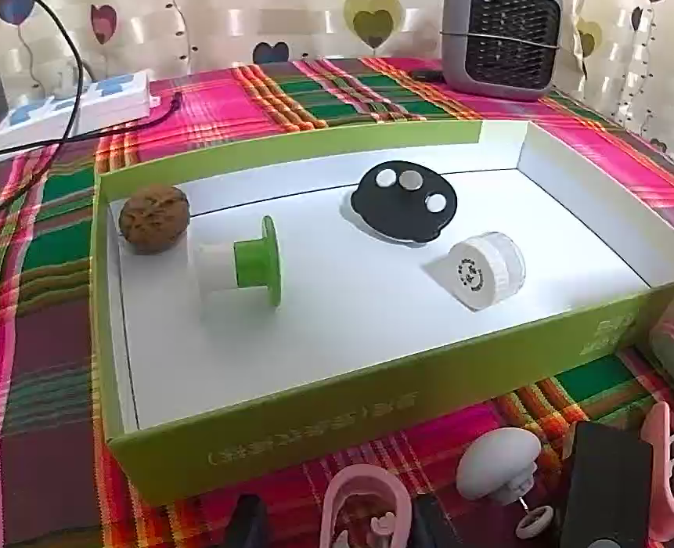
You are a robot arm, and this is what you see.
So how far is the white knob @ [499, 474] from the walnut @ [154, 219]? A string stretched from the white knob @ [499, 474] to the walnut @ [154, 219] would measure 16.3 cm.
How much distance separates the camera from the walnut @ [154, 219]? The estimated depth of the walnut @ [154, 219] from the camera is 19.4 cm.
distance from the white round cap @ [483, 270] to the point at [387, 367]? The distance from the white round cap @ [483, 270] to the point at [387, 367] is 7.5 cm.
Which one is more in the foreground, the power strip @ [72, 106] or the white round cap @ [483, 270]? In this photo, of the power strip @ [72, 106] and the white round cap @ [483, 270], the one closer to the camera is the white round cap.
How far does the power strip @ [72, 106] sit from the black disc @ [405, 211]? The actual distance between the black disc @ [405, 211] and the power strip @ [72, 106] is close to 29.7 cm.
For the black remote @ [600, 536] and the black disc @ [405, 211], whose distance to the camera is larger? Between the black remote @ [600, 536] and the black disc @ [405, 211], the greater distance from the camera belongs to the black disc.
